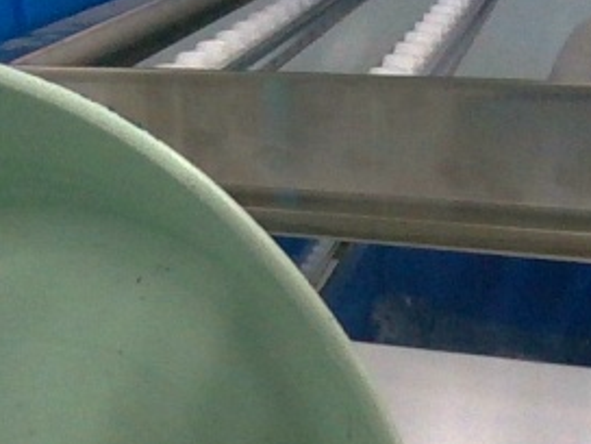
Q1. I need the actual distance from pixel <576, 290> to pixel <244, 399>, not the on-screen one. A rough figure will do.
A1. That's roughly 1169 millimeters.

Q2. I need the actual distance from pixel <411, 416> to pixel <174, 16>, not the on-screen one. A rough figure will do.
A2. That's roughly 430 millimeters.

Q3. I need the actual distance from pixel <181, 418> to pixel <346, 149>, not the on-screen one. A rough figure will do.
A3. That's roughly 404 millimeters.

Q4. From this vantage point, how far off is pixel <411, 416>? A rough figure will do.
A4. It's roughly 516 millimeters from the lens.

